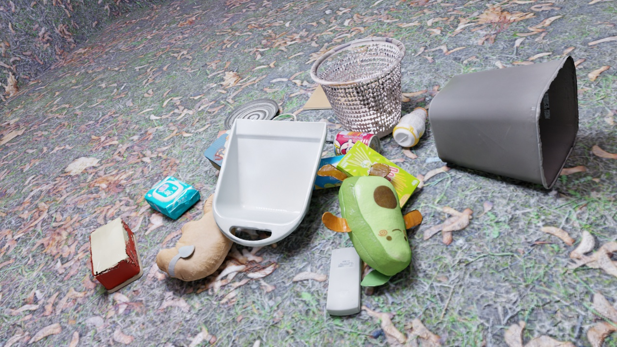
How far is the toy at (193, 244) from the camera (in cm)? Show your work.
Edges: (213, 197), (156, 261)
Actual span ≈ 18.3 cm
Apparent span = √((213 - 156)² + (261 - 197)²) = 86 px
Focal length ≈ 440 px
Distance = focal length · actual span / apparent span = 440 · 18.3 / 86 = 93.6 cm
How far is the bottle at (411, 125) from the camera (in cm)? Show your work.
Edges: (425, 108), (398, 144)
Actual span ≈ 10.4 cm
Apparent span = √((425 - 398)² + (144 - 108)²) = 45 px
Distance = focal length · actual span / apparent span = 440 · 10.4 / 45 = 101.7 cm
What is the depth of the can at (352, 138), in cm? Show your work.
Edges: (333, 143), (379, 141)
Actual span ≈ 10.8 cm
Apparent span = √((379 - 333)² + (143 - 141)²) = 46 px
Distance = focal length · actual span / apparent span = 440 · 10.8 / 46 = 103.3 cm
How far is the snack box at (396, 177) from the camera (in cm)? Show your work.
Edges: (346, 153), (411, 195)
Actual span ≈ 15.8 cm
Apparent span = √((411 - 346)² + (195 - 153)²) = 77 px
Distance = focal length · actual span / apparent span = 440 · 15.8 / 77 = 90.3 cm
